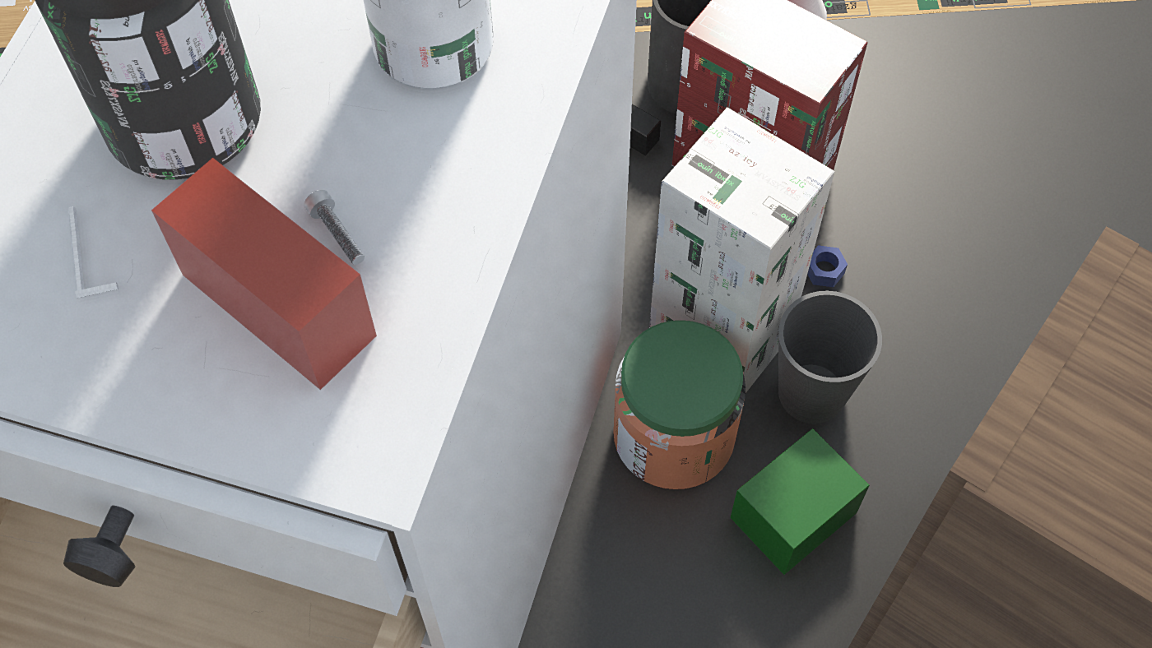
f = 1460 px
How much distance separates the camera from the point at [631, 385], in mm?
916
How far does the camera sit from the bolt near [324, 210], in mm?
597
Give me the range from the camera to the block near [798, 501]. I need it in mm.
931
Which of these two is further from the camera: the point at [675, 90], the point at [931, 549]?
point at [675, 90]
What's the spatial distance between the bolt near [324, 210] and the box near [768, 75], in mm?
442
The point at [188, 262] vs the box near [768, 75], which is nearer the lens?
point at [188, 262]
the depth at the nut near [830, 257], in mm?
1067
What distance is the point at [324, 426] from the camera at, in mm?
561
